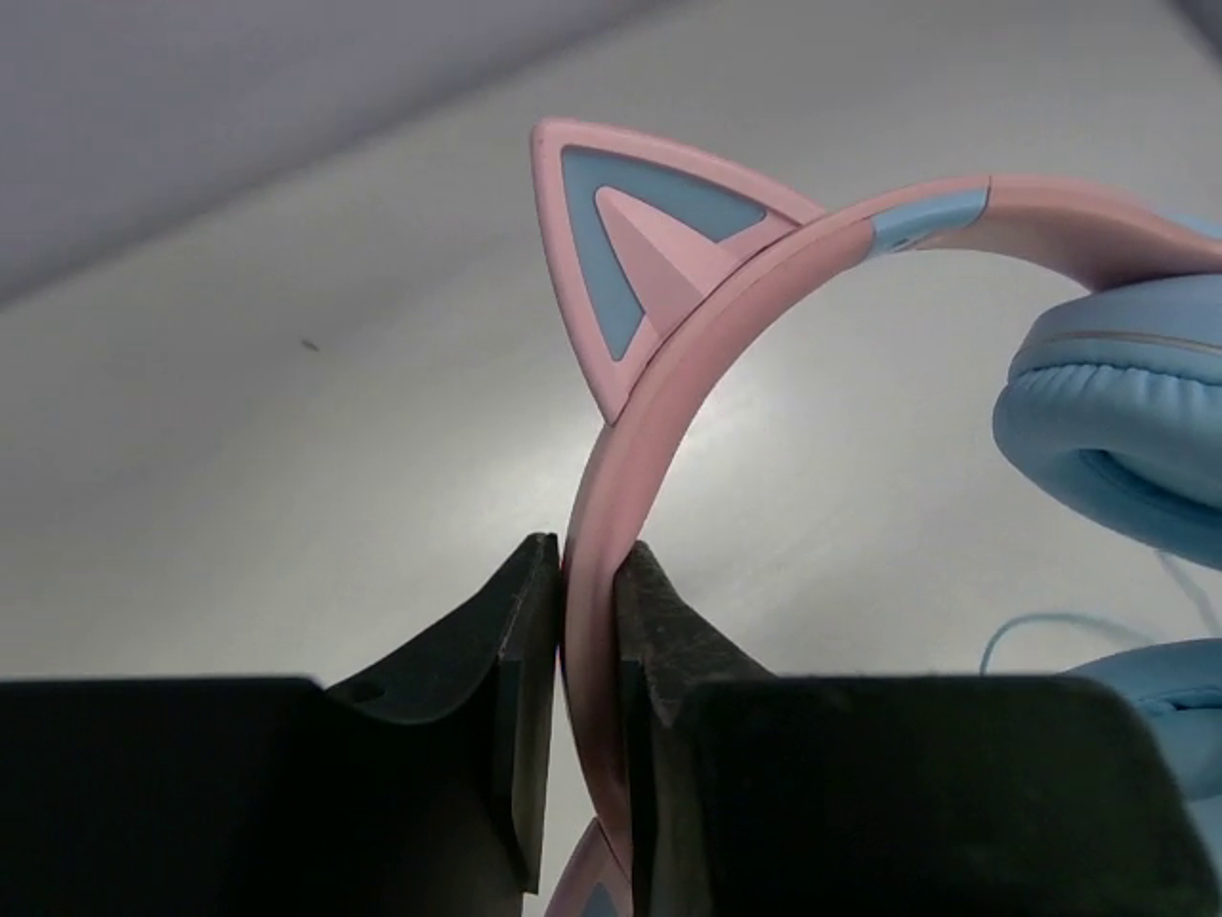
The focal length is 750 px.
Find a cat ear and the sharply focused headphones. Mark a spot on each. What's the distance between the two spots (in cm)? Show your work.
Cat ear: at (646, 218), depth ~ 12.8 cm
Sharply focused headphones: at (680, 249), depth ~ 12.8 cm
Gap across the image ~ 0.8 cm
Depth gap = 12.8 - 12.8 = 0.0 cm
Distance = sqrt(gap across the image**2 + depth gap**2) = sqrt(0.8**2 + 0.0**2) = 0.8 cm
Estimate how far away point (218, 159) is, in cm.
37.3
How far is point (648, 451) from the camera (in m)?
0.13
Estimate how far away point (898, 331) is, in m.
0.42
